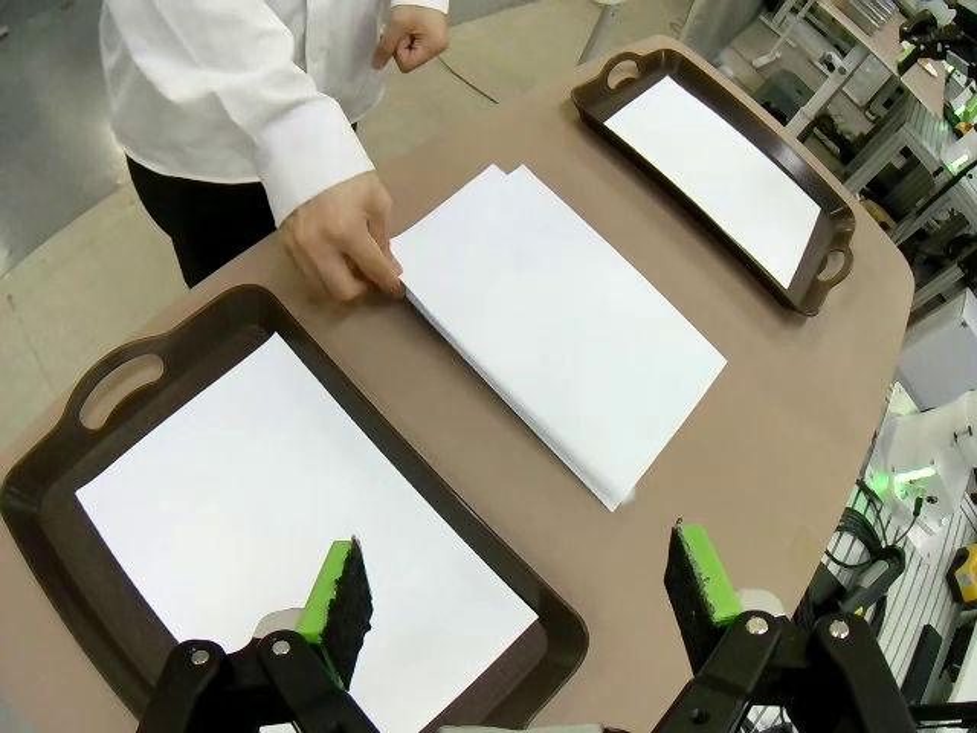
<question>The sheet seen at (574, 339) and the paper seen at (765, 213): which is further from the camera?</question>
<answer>the paper</answer>
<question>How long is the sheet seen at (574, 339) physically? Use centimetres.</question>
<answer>about 31 cm</answer>
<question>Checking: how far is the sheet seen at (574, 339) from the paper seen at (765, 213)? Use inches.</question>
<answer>about 14 in</answer>
